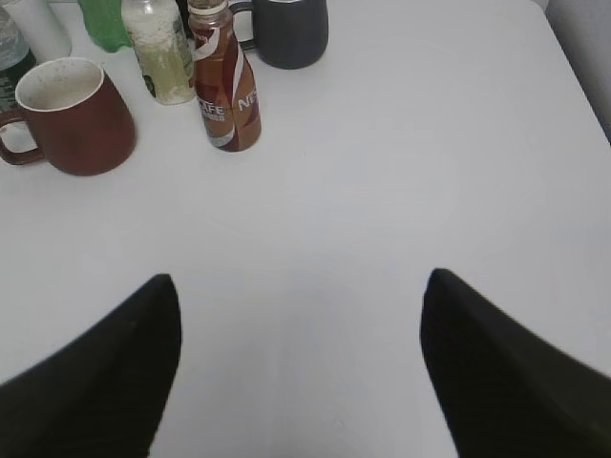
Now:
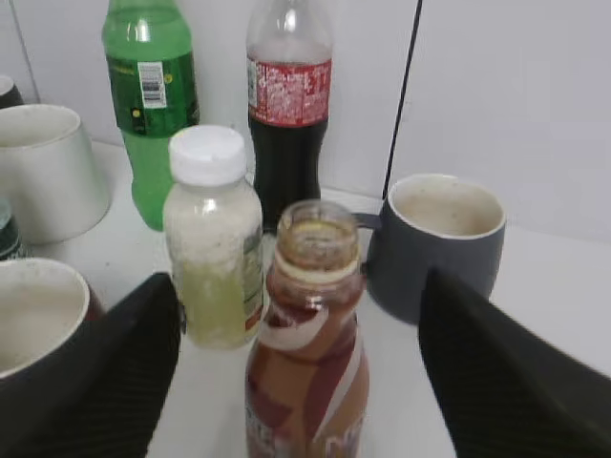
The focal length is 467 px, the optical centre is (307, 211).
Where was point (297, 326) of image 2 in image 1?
[208, 41]
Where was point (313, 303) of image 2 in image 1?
[212, 26]
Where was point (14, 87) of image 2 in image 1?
out of view
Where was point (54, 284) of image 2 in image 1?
[75, 72]
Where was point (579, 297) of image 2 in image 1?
[388, 32]
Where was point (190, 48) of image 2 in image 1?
out of view
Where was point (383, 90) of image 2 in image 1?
out of view
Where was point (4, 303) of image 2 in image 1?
[51, 89]
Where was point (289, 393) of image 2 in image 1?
[214, 78]
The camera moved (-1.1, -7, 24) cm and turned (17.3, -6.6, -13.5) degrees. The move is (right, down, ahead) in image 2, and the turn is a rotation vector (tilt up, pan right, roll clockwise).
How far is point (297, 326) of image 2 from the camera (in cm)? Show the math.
Same point in image 1: (208, 41)
Lens distortion: small
Without the rotation = (208, 41) rotated by (-17.3, 6.6, 13.5) degrees = (291, 178)
Shift in y = 178 − 326 = -148 px
Pixels from centre = 178 − 211 = -33 px
Depth = (focal length × move down − pixels from centre × move ahead) / shift = (467 × (-7) − (-33) × 24) / (-148) = (-3269 − (-792)) / (-148) = -2477 / (-148) = 16.7 cm
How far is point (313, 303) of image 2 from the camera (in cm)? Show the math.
Same point in image 1: (212, 26)
Lens distortion: small
Without the rotation = (212, 26) rotated by (-17.3, 6.6, 13.5) degrees = (298, 167)
Shift in y = 167 − 303 = -136 px
Pixels from centre = 167 − 211 = -44 px
Depth = (focal length × move down − pixels from centre × move ahead) / shift = (467 × (-7) − (-44) × 24) / (-136) = (-3269 − (-1056)) / (-136) = -2213 / (-136) = 16.3 cm
